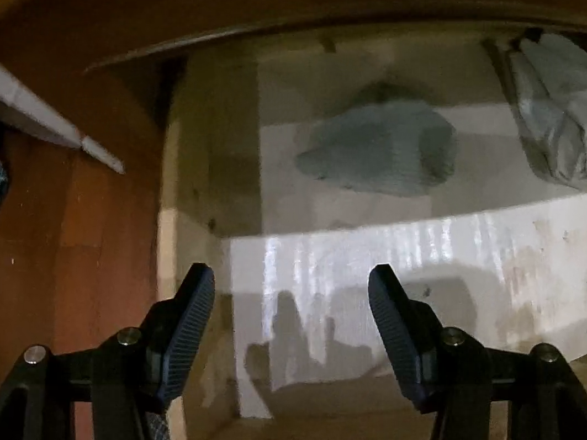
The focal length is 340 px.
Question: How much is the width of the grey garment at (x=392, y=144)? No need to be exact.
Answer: 10 cm

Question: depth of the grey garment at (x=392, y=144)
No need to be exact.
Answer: 23 cm

